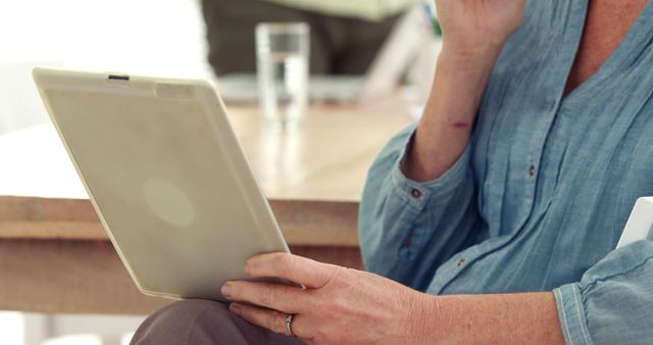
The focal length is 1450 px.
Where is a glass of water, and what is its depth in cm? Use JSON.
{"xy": [283, 72], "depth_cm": 203.1}
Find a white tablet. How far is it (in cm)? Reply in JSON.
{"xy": [162, 177], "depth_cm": 121.4}
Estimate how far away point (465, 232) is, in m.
1.452
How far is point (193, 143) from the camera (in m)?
1.177
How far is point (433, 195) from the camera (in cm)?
141.5
